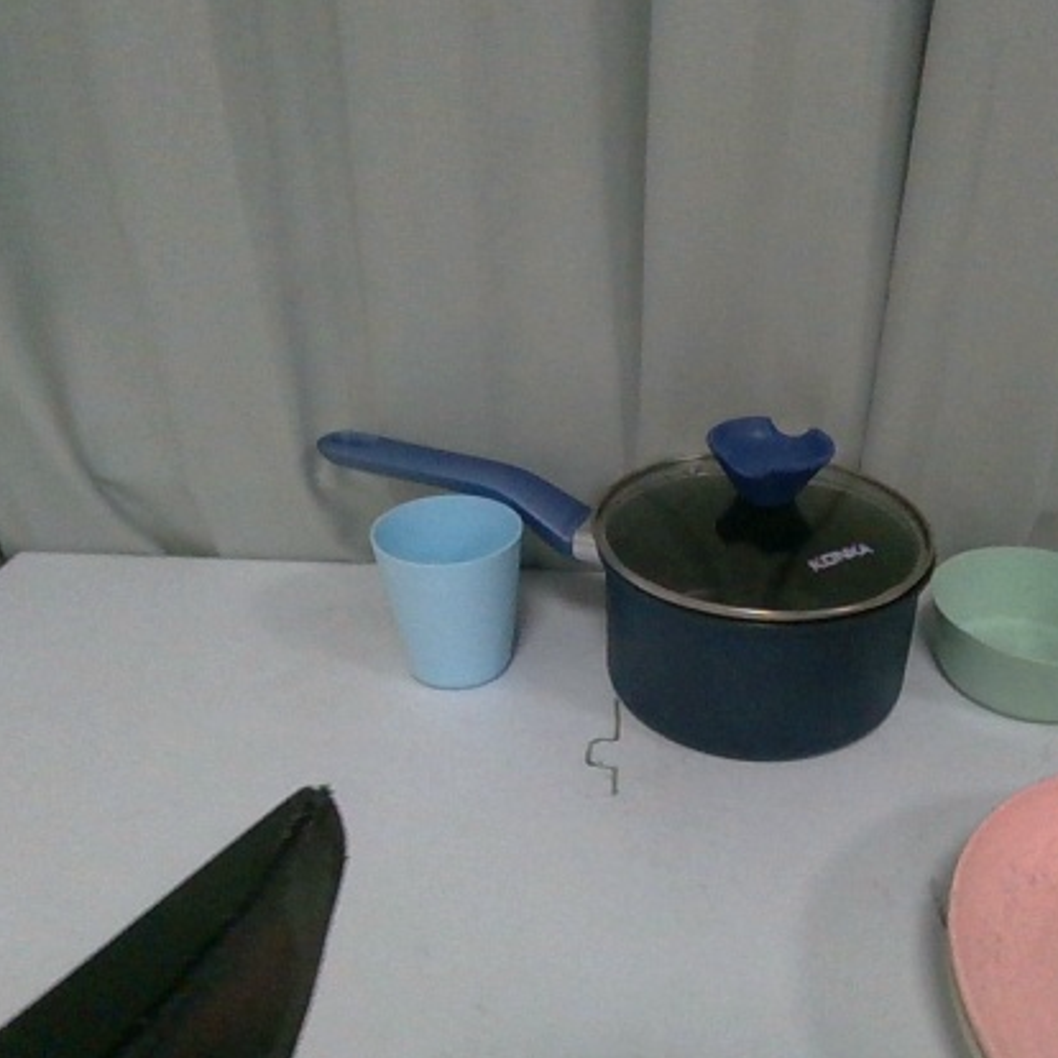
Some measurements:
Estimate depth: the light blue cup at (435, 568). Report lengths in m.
It's about 0.493 meters away.
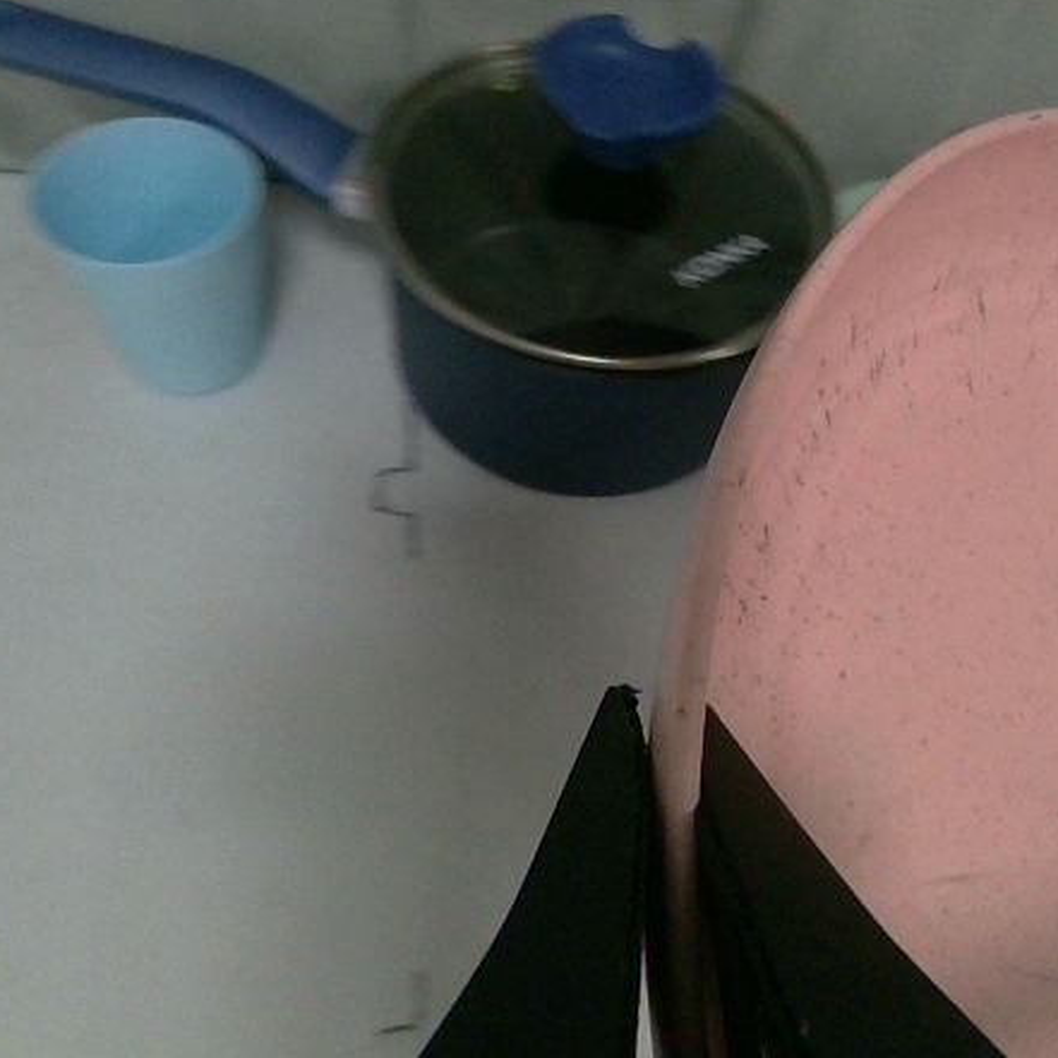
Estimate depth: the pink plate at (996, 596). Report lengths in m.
It's about 0.141 meters away.
